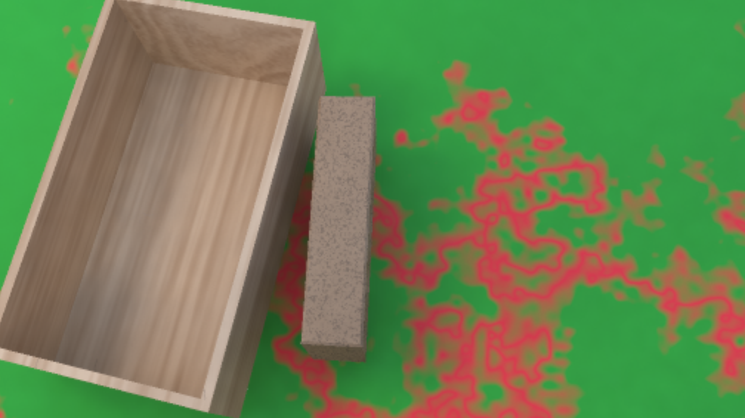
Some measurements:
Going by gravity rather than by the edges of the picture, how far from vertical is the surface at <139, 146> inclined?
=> 90°
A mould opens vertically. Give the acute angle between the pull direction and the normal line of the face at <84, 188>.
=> 90°
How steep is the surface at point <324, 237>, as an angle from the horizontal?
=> 0°
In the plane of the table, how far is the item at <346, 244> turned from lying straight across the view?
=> 87°
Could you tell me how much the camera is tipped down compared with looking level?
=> 71°
